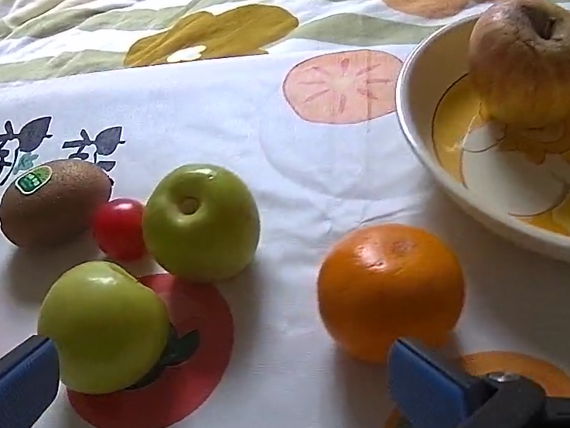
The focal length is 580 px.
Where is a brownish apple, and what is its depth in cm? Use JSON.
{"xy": [532, 59], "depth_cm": 23.9}
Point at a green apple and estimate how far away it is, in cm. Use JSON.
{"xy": [104, 326], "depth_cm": 21.4}
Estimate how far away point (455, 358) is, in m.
0.21
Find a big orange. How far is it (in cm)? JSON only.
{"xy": [389, 293], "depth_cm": 19.8}
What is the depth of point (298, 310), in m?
0.25
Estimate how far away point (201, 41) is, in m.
0.77
